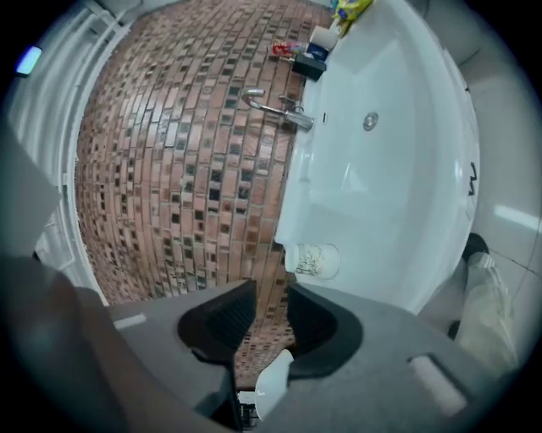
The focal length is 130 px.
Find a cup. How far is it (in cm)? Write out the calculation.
Position in the image: (313, 260)
Edge pixels: (312, 244), (312, 276)
Apparent span = 276 − 244 = 32 px
True span ≈ 6.0 cm
Depth = focal length × true span ÷ apparent span = 130 × 6.0 ÷ 32 = 24.4 cm
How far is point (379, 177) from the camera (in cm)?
22.4
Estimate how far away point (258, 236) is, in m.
0.573
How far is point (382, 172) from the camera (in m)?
0.227
